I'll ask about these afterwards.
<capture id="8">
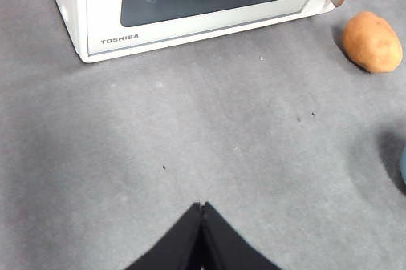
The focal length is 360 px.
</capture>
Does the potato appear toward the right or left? right
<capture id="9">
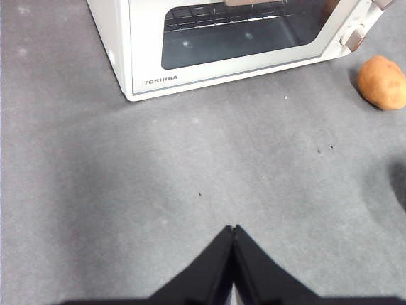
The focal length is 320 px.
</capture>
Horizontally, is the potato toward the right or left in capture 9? right
